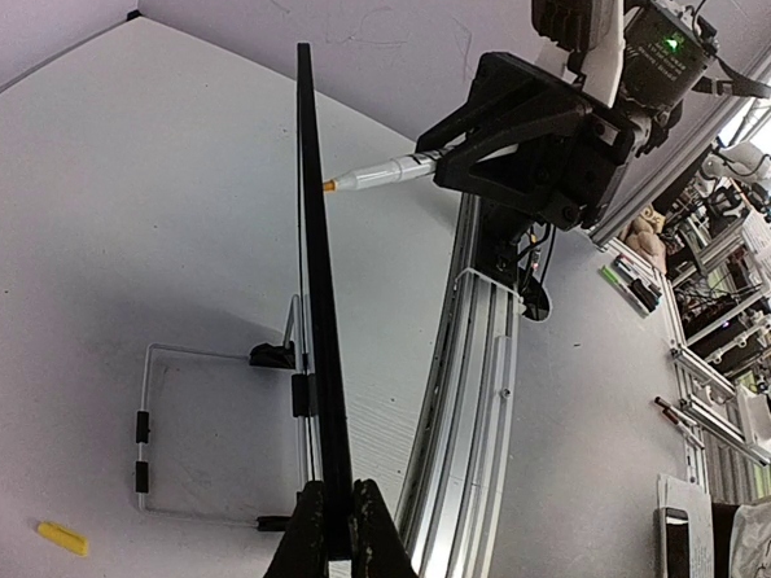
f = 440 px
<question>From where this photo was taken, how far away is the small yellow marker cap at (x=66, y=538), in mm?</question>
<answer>251 millimetres</answer>
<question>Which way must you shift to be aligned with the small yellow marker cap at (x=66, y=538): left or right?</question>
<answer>left</answer>
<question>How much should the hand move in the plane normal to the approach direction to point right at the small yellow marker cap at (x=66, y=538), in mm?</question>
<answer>left 216 millimetres, then down 208 millimetres</answer>
